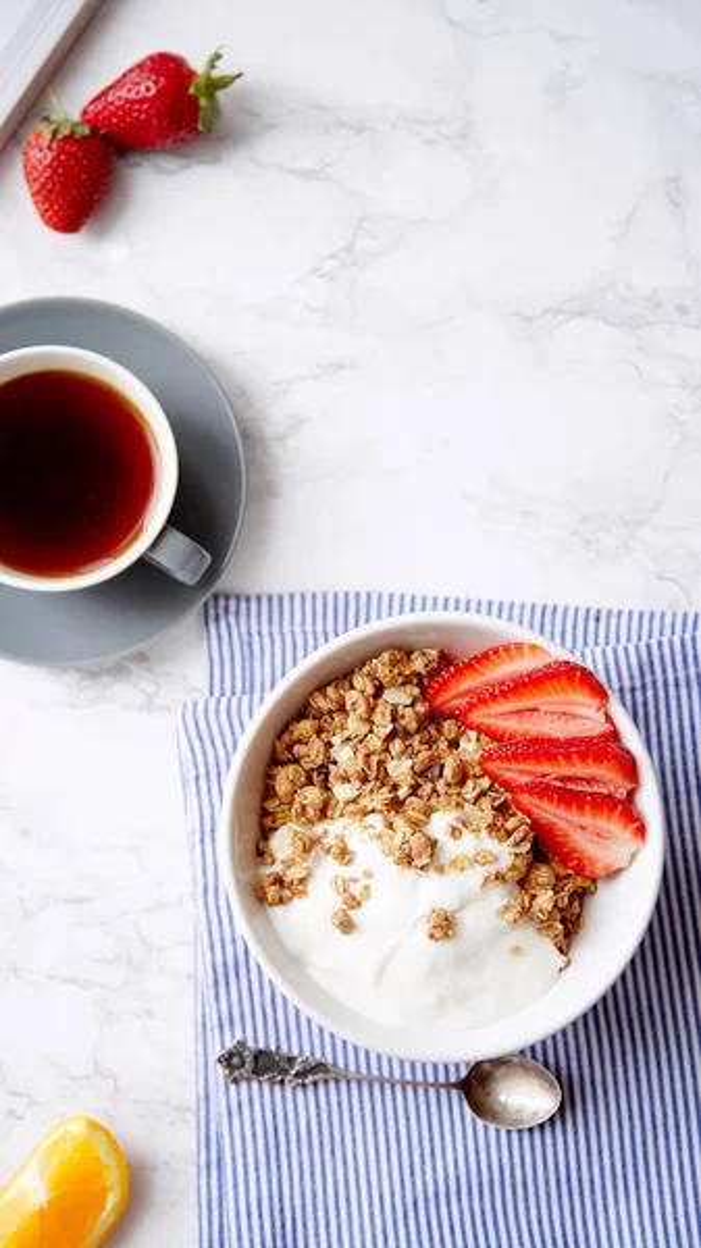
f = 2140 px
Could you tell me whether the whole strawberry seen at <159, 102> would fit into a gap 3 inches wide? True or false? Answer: True
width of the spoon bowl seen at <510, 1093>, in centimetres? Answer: Probably around 2.6 centimetres.
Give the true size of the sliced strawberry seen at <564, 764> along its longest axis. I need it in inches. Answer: Approximately 2.0 inches.
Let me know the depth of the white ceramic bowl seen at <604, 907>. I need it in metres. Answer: It's 0.730 metres away.
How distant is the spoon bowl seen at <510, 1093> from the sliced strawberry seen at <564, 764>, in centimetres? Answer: Just about 13.6 centimetres.
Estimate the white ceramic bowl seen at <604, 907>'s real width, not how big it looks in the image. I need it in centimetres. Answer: Just about 14.9 centimetres.
